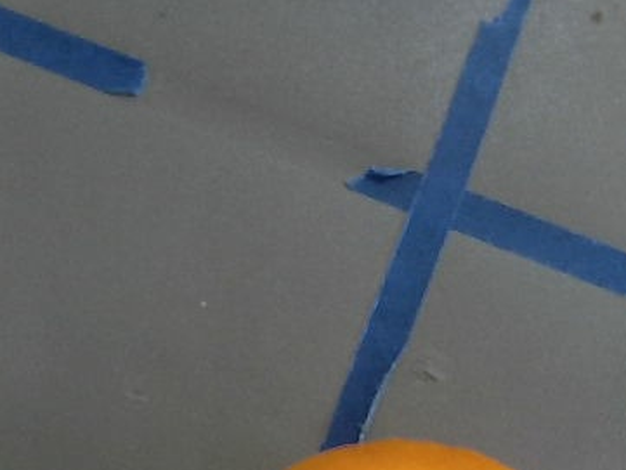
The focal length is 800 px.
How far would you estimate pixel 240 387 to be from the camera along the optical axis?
171mm

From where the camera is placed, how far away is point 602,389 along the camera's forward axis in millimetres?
176

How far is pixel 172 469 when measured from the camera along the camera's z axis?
0.17 m

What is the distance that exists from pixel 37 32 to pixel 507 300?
0.399 feet

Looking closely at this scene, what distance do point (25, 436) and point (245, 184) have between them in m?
0.07

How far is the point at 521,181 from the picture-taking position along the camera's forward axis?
0.18 m

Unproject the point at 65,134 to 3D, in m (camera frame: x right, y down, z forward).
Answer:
(-0.055, -0.022, 0.178)

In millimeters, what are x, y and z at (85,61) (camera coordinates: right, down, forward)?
(-51, -39, 181)

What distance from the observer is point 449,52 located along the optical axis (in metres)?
0.19

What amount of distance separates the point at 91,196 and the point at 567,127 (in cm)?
11.0

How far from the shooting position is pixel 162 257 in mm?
175

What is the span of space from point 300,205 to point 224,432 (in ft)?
0.17

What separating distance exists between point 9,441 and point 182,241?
0.05 metres

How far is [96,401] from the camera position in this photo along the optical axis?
16.9cm

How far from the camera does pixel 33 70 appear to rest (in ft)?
0.59

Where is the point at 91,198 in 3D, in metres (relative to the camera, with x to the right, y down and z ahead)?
(-0.049, -0.008, 0.176)

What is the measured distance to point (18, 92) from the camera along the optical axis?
179mm
